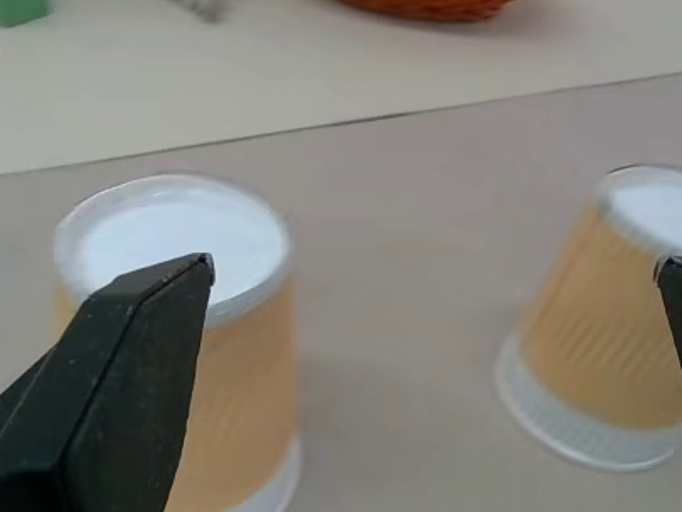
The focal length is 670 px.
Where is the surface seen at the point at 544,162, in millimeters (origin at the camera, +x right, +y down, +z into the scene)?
(118, -54, 377)

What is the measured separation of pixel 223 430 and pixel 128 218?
0.178 ft

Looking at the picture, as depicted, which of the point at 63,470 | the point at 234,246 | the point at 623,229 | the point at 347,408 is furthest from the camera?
the point at 347,408

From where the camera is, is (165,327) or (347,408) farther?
(347,408)

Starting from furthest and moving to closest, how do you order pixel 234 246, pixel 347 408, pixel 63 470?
pixel 347 408 > pixel 234 246 > pixel 63 470

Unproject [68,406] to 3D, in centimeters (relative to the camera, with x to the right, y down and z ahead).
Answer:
(-2.6, 1.4, 6.5)

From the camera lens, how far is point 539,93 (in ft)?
1.49

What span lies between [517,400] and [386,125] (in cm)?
20.4

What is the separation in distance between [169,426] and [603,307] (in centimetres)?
14.9

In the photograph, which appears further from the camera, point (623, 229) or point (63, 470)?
point (623, 229)

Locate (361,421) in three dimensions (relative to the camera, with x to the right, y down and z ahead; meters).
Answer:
(0.007, 0.055, 0.222)

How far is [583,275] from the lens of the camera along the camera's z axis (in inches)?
7.86

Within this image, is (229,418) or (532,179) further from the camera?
(532,179)

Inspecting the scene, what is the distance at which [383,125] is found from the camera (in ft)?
1.27

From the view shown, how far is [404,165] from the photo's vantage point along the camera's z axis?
353 mm

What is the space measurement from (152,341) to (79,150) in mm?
273

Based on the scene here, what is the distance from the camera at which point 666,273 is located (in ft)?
0.32

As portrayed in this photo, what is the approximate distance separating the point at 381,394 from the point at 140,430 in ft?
0.53

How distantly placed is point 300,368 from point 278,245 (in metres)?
0.09

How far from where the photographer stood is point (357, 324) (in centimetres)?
25.6

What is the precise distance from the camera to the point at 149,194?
0.536 ft

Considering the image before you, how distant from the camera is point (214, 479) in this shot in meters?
0.17

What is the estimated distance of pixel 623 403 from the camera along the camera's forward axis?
209 millimetres
